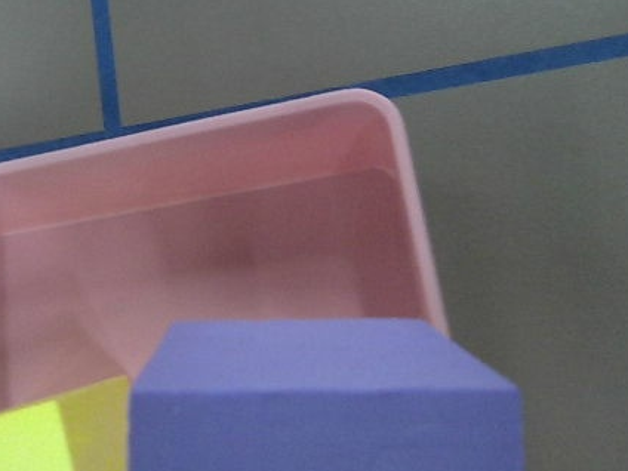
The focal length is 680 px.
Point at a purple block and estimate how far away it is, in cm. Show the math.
Position in the image: (362, 405)
Opposite edges: (131, 405), (520, 405)
Apparent size = 520 - 131 = 389 px
Physical size ~ 5.5 cm
Distance = focal length * physical size / apparent size = 680 * 5.5 / 389 = 9.6 cm
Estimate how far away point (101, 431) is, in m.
0.288
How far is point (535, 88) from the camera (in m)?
0.302
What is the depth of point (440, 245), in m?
0.302
